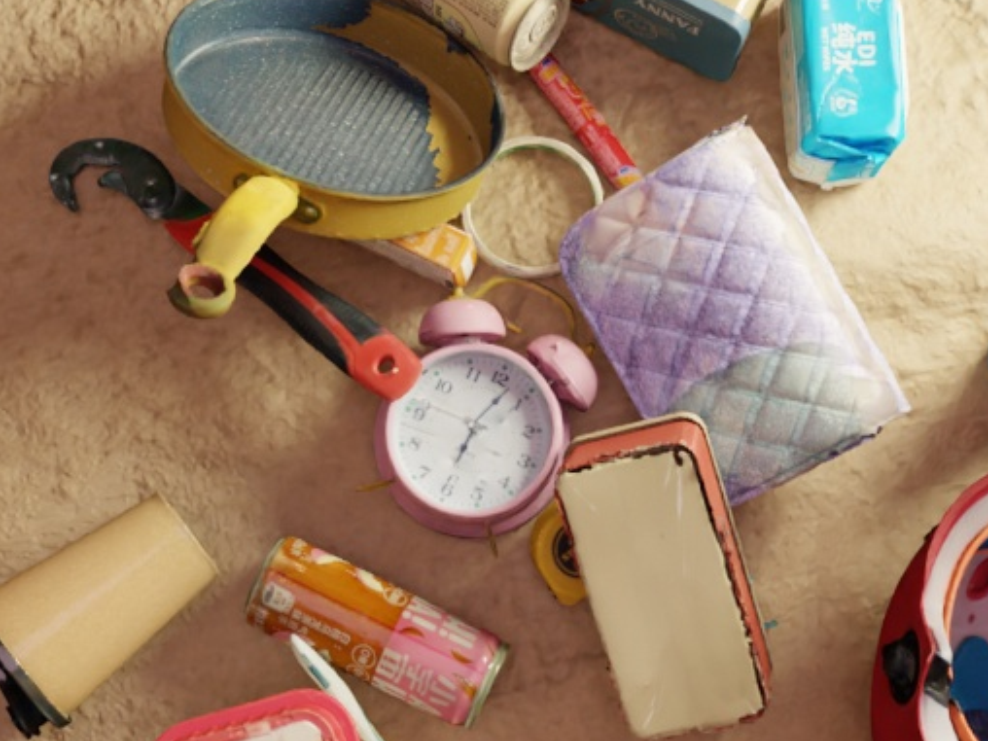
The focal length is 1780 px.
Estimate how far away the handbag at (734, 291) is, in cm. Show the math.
Edges: (643, 177), (811, 468)
Physical size ≈ 19.2 cm
Size in the image = √((811 − 643)² + (468 − 177)²) = 336 px
Depth = focal length × physical size / size in the image = 1780 × 19.2 / 336 = 101.7 cm
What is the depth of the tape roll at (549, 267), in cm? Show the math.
Edges: (569, 143), (492, 268)
Physical size ≈ 8.9 cm
Size in the image = √((569 − 492)² + (268 − 143)²) = 147 px
Depth = focal length × physical size / size in the image = 1780 × 8.9 / 147 = 107.8 cm
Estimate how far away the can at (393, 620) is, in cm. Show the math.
Edges: (261, 573), (492, 688)
Physical size ≈ 14.9 cm
Size in the image = √((492 − 261)² + (688 − 573)²) = 258 px
Depth = focal length × physical size / size in the image = 1780 × 14.9 / 258 = 102.8 cm
